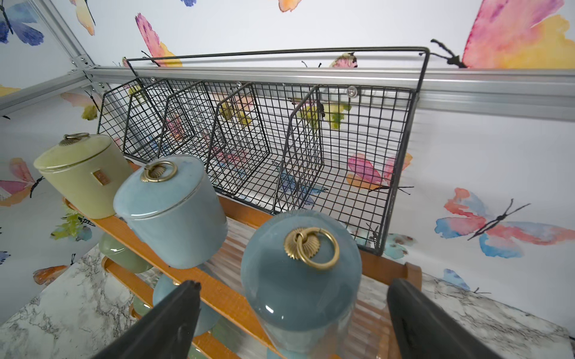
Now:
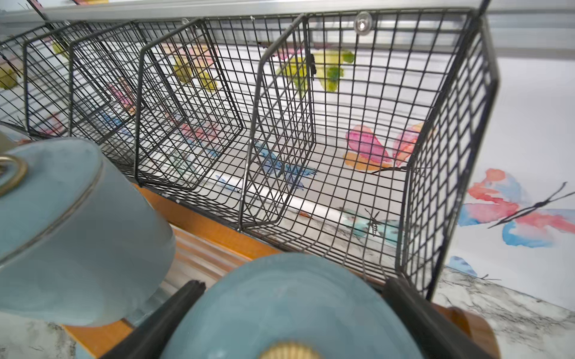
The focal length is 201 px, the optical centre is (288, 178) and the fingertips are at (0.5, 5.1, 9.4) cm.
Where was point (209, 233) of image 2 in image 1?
[250, 219]
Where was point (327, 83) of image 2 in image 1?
[331, 124]
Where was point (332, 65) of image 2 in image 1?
[334, 114]
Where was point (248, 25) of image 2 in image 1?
[280, 88]
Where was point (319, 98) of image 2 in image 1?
[326, 134]
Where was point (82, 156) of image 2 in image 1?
[197, 164]
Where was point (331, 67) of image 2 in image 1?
[334, 114]
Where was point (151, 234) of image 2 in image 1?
[218, 215]
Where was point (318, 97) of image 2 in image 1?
[325, 133]
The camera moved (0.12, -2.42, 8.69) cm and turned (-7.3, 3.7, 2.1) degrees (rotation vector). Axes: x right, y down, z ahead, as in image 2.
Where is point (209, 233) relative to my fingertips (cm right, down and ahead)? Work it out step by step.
Same point in image 1: (250, 219)
Lens distortion: small
Without the rotation = (250, 219) rotated by (7.3, -3.7, -2.1) degrees = (238, 195)
Parallax in y = 195 - 233 = -38 px
Pixels from centre = 195 - 178 = 17 px
Depth = (focal length * move down - pixels from centre * move ahead) / parallax = (201 * (-2.42) - 17 * 8.69) / (-38) = (-486.42 - 147.73) / (-38) = -634.15 / (-38) = 16.7 cm
Right of the camera ~ -6.6 cm
Down from the camera ~ 4.3 cm
Offset = (right, down, depth) - fingertips = (-6.6, 4.3, 16.7) - (0.5, 5.1, 9.4) = (-7.1, -0.8, 7.3) cm
Is that point where the fingertips would close? no
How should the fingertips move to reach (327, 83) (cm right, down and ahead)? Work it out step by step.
Same point in image 1: (331, 124)
Lens distortion: small, but non-square pixels can throw off triangulation
Depth by eye ~ 23.2 cm
Right of the camera ~ 4.4 cm
Down from the camera ~ -10.1 cm
Offset = (right, down, depth) - fingertips = (4.4, -10.1, 23.2) - (0.5, 5.1, 9.4) = (3.9, -15.2, 13.8) cm
Is that point where the fingertips would close? no
